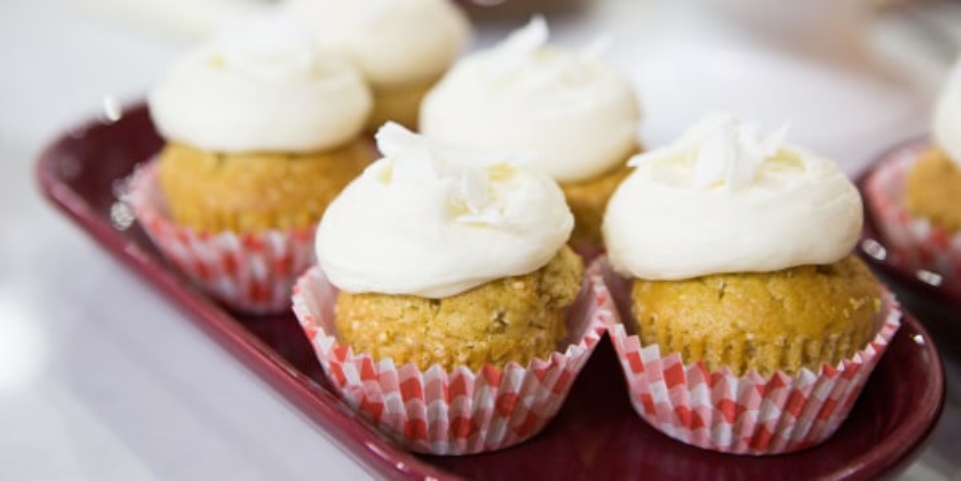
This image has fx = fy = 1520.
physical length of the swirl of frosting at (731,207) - 0.05 m
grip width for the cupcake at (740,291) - 0.07 m
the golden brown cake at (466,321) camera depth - 0.32 m
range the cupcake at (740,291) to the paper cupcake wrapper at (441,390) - 0.07 m
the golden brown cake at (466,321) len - 0.05 m
